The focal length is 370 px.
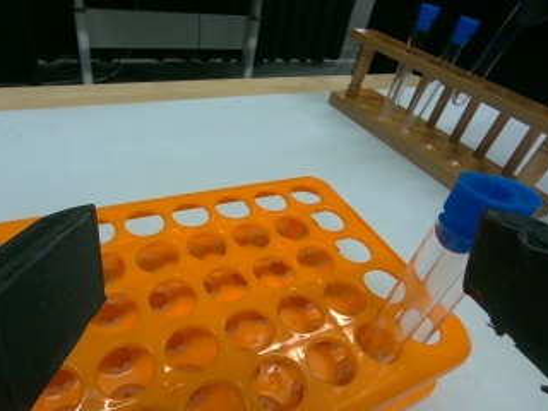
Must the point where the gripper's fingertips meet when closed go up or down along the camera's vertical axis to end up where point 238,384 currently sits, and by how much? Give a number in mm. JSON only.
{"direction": "down", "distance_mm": 51}

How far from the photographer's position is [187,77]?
2.020 metres

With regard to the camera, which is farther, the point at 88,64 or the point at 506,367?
the point at 88,64

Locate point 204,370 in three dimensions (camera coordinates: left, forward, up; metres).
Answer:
(0.023, 0.122, -0.055)

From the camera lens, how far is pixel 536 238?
0.237 feet

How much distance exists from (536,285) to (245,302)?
0.325 ft

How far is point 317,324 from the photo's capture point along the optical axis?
0.148 meters

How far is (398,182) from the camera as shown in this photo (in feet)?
1.117

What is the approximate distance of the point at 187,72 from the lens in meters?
2.080

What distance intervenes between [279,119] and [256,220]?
0.232 meters

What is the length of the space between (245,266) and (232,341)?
3.6cm

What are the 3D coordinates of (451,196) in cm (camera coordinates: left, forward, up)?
(-4.5, 9.9, 0.2)

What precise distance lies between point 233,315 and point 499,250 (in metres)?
0.094

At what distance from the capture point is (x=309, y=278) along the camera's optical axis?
6.45 inches

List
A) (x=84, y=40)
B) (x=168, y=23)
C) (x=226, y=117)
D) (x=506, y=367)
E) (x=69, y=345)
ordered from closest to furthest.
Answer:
1. (x=69, y=345)
2. (x=506, y=367)
3. (x=226, y=117)
4. (x=84, y=40)
5. (x=168, y=23)

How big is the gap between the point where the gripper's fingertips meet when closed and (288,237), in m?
0.082

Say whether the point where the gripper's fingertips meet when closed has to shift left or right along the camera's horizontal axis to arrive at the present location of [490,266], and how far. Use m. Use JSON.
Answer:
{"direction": "right", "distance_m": 0.044}

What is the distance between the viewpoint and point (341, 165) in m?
0.345

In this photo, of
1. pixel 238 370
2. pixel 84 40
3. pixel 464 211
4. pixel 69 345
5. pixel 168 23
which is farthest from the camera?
pixel 168 23

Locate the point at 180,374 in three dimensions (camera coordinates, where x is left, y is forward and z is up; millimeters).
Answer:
(31, 120, -55)

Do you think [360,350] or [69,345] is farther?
[360,350]

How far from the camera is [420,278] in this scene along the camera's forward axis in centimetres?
12.6

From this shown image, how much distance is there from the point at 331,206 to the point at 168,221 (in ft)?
0.290

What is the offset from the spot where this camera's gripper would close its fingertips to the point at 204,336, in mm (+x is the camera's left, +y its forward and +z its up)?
(27, 21, -40)

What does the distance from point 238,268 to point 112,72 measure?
2011 millimetres

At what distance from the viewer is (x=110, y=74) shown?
1.834m

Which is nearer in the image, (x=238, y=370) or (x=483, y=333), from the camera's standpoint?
(x=238, y=370)
